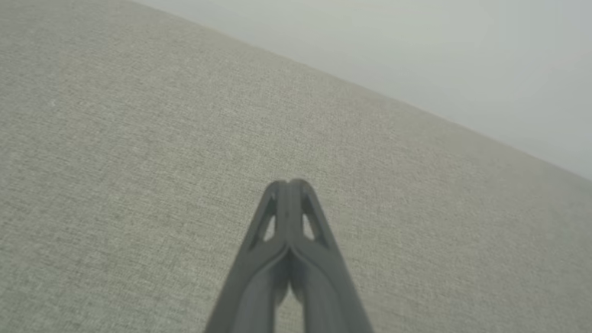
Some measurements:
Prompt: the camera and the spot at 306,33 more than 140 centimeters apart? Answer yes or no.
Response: No.

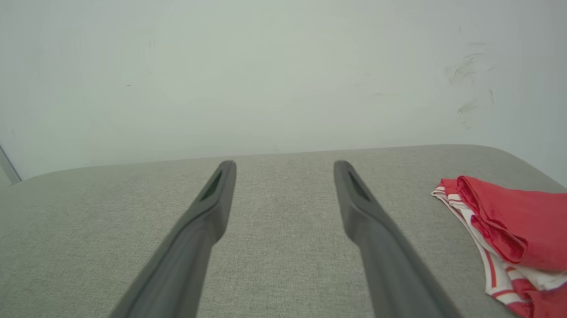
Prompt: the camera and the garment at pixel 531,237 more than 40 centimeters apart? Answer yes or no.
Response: No.

